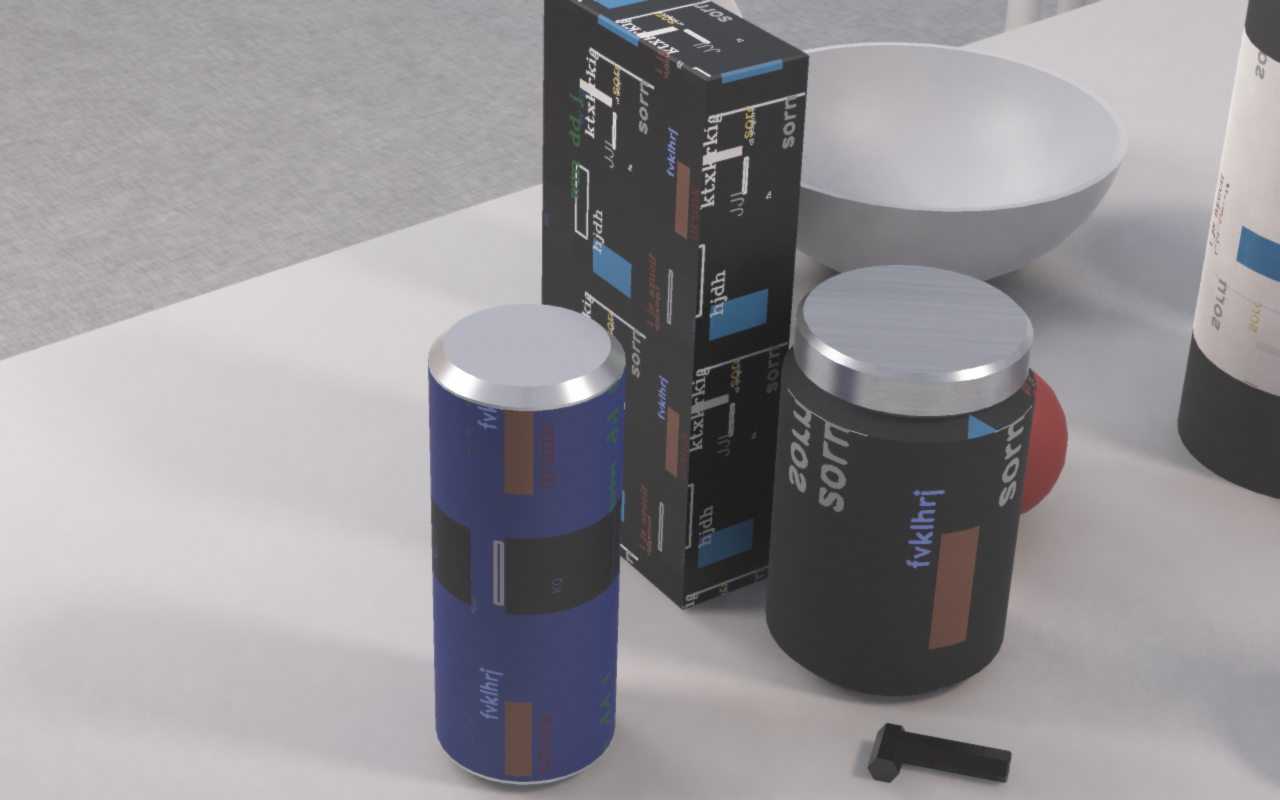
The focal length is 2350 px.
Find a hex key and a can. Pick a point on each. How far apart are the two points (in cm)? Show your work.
Hex key: pixel (934, 756), depth ≈ 68.7 cm
Can: pixel (526, 540), depth ≈ 63.1 cm
Difference in the image plane ≈ 13.4 cm
Depth difference = 68.7 − 63.1 = 5.6 cm
Total distance = √(difference in the image plane² + depth difference²) = √(13.4² + 5.6²) = 14.5 cm
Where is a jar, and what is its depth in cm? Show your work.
Pixel: (899, 478)
Opposite edges: (876, 694), (921, 266)
Size in the image = √((921 − 876)² + (694 − 266)²) = 430 px
True size ≈ 13.0 cm
Distance from the camera = focal length × true size / size in the image = 2350 × 13.0 / 430 = 71.0 cm
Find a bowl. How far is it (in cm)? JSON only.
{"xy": [947, 158], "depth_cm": 102.0}
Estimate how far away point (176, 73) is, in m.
2.771
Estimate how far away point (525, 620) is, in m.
0.645
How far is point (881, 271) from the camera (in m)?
0.713
